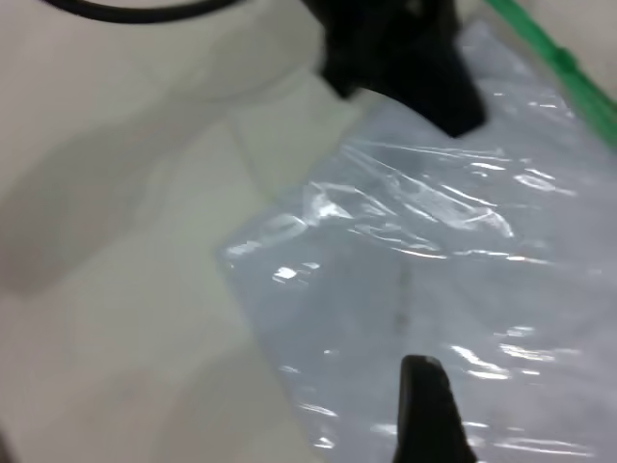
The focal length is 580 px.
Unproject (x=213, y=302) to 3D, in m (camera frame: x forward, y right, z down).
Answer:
(0.377, -0.058, 0.042)

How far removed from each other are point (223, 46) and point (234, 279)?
0.611 feet

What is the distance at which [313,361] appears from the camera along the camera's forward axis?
0.341m

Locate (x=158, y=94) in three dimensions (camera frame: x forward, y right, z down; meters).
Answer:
(0.455, -0.112, -0.110)

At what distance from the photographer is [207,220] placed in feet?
1.312

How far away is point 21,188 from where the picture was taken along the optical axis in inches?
18.49

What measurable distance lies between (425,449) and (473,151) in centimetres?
28.7

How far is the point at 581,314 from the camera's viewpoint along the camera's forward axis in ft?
0.992

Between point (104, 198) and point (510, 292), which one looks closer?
point (510, 292)

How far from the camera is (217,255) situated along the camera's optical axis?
0.388 m

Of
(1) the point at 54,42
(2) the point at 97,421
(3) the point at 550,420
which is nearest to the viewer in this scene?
(3) the point at 550,420

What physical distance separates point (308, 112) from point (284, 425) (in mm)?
205

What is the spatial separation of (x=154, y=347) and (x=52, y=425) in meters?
0.085

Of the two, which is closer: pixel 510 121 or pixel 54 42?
pixel 510 121

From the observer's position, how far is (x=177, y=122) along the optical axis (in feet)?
1.438

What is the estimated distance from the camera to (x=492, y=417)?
300mm

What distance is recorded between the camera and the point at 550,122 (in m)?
0.341

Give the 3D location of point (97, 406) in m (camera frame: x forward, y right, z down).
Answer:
(0.379, -0.131, 0.109)

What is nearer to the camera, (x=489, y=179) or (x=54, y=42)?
(x=489, y=179)

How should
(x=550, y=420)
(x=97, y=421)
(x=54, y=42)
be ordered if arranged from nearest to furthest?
(x=550, y=420) → (x=97, y=421) → (x=54, y=42)

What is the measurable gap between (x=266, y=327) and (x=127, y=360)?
0.098 m

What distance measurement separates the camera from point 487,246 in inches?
12.97

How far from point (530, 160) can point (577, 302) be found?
0.085 m
